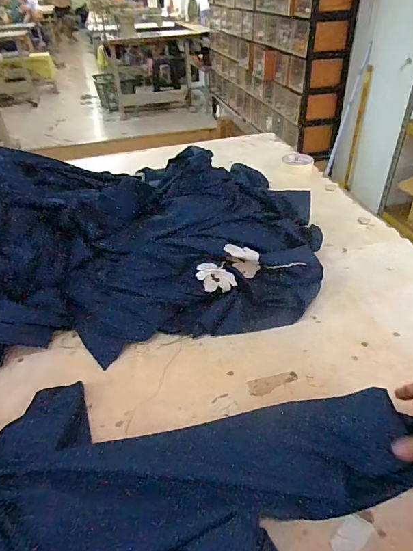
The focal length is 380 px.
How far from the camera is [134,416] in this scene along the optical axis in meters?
0.464

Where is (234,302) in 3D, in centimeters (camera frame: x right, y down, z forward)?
(4.4, 4.2, 58.3)

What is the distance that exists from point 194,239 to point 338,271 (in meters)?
0.256

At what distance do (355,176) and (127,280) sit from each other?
5.996ft

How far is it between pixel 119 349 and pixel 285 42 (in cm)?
222.2

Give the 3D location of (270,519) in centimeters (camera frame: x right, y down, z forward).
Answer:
(6.2, 23.7, 36.5)

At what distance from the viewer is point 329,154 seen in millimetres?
2266

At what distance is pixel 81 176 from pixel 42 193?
13.6 centimetres

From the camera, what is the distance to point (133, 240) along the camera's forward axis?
0.634 metres

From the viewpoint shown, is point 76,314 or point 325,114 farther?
point 325,114

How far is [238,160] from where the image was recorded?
41.17 inches

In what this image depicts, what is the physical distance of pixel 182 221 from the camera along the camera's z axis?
64.0 cm

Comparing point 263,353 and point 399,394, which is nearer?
point 399,394

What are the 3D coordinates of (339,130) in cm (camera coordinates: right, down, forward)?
(74.6, -81.0, 211.7)

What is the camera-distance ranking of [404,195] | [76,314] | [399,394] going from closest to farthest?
[399,394], [76,314], [404,195]

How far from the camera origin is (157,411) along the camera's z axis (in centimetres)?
46.7

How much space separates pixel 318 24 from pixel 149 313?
1.974 m

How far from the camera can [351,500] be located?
1.204ft

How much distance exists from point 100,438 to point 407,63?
1.876 m

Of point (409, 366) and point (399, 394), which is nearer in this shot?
point (399, 394)

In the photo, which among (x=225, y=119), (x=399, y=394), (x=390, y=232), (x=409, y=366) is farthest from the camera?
(x=225, y=119)

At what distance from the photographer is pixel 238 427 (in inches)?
17.21

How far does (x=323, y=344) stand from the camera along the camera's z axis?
52.8cm
